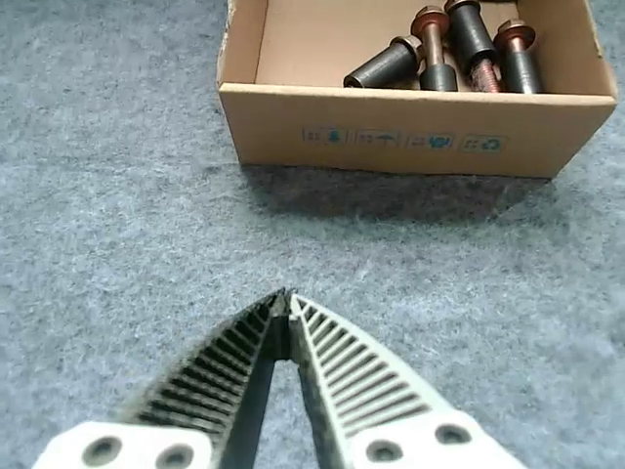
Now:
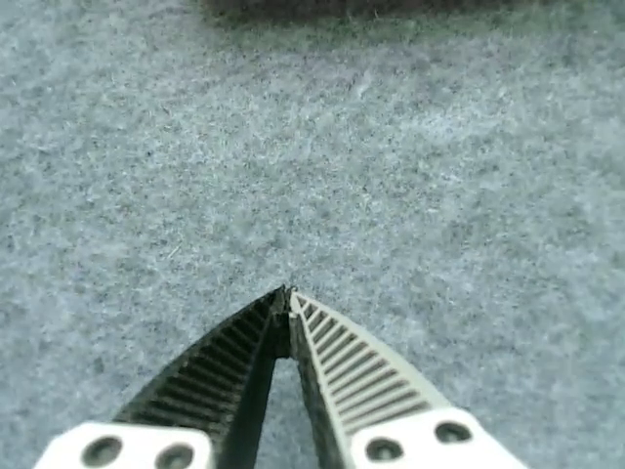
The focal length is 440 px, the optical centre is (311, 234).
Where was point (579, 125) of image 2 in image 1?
[528, 319]
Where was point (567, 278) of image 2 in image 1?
[524, 446]
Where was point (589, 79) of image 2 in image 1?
[534, 284]
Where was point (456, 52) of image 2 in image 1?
[435, 253]
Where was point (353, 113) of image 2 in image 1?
[356, 290]
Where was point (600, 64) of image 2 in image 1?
[542, 274]
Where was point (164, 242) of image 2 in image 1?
hidden
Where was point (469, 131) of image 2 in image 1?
[444, 314]
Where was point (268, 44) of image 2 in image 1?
[295, 231]
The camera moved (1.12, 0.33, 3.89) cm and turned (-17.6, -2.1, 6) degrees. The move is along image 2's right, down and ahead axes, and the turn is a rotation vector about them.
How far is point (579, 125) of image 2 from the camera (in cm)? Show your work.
Same point in image 1: (528, 319)
Lens distortion: small
Corrected for the turn = (528, 319) rotated by (17.6, 2.1, -6) degrees = (548, 159)
Shift in y = 159 - 125 = 34 px
Pixels from centre = 159 - 234 = -75 px
Depth = (focal length * move down - pixels from centre * move ahead) / shift = (440 * 0.33 - (-75) * 3.89) / 34 = (145.2 - (-291.75)) / 34 = 436.95 / 34 = 12.9 cm
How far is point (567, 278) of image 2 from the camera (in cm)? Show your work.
Same point in image 1: (524, 446)
Lens distortion: small
Corrected for the turn = (524, 446) rotated by (17.6, 2.1, -6) degrees = (538, 277)
Shift in x = 538 - 567 = -29 px
Pixels from centre = 538 - 311 = 227 px
Depth = (focal length * move right - pixels from centre * move ahead) / shift = (440 * 1.12 - 227 * 3.89) / (-29) = (492.8 - 883.03) / (-29) = -390.23 / (-29) = 13.5 cm
